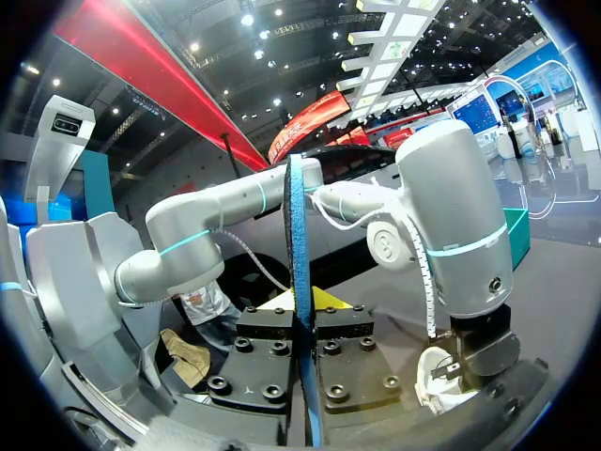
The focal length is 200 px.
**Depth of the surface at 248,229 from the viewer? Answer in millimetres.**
2627 millimetres

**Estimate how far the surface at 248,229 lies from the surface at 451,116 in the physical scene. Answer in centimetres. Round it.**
811 centimetres

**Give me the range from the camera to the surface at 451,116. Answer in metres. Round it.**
5.43 metres

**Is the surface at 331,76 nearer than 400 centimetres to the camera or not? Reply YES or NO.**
NO

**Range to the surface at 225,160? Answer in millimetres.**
6434 millimetres

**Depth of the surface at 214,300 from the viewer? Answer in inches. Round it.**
53 inches

